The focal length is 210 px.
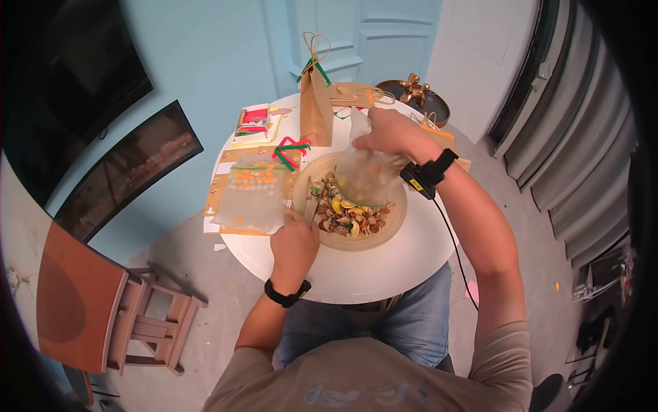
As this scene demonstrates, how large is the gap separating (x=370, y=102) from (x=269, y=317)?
84.1 cm

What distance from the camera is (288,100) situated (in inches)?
34.76

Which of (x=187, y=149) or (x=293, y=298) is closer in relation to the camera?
(x=293, y=298)

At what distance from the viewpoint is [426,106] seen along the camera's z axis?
1132mm

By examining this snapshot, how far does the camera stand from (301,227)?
1.348 feet

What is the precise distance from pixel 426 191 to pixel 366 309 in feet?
2.499

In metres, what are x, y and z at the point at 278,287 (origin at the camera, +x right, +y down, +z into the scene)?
(-0.097, 0.157, 0.378)

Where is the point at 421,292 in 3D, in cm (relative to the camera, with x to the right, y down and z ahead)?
(28.2, 26.2, 56.1)

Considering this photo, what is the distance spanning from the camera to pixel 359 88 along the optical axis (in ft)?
2.829

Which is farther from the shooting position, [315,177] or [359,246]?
[315,177]

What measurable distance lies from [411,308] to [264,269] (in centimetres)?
43.8

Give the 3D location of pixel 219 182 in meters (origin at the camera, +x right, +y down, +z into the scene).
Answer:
(-0.356, -0.074, 0.619)

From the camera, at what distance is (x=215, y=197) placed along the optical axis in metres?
0.597

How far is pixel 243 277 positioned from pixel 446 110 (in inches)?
62.99

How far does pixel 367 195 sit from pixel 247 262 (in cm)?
34.3

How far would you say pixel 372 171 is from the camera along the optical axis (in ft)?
1.408

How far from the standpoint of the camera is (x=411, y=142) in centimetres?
27.8

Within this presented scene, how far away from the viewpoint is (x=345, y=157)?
1.528 ft

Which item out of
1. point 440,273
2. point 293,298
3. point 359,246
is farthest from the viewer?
point 440,273

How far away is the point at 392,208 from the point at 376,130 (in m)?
0.249

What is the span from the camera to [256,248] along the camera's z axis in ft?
1.668

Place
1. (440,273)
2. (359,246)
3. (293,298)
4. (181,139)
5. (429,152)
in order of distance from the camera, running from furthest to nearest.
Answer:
(181,139) → (440,273) → (359,246) → (293,298) → (429,152)
